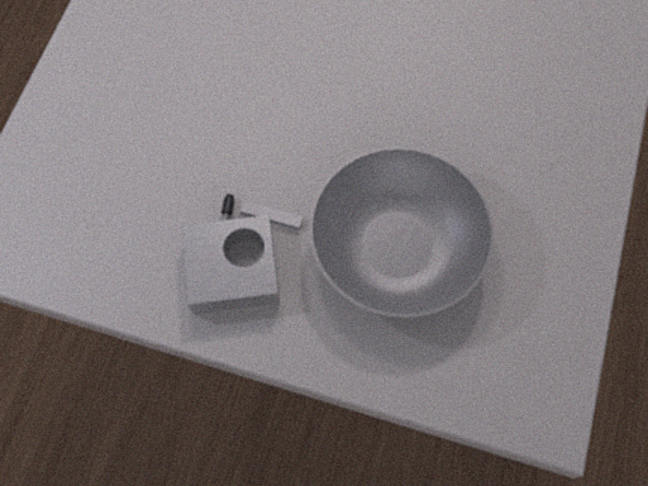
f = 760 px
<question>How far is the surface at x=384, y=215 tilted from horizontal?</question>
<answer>About 2°.</answer>
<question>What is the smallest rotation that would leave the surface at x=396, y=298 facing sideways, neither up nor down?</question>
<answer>About 55°.</answer>
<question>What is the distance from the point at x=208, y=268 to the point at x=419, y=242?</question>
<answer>About 8.4 in.</answer>
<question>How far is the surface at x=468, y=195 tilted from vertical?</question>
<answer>About 28°.</answer>
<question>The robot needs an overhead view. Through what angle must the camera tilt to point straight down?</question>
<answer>About 21°.</answer>
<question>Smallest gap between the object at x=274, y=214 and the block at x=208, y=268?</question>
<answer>About 0.2 in.</answer>
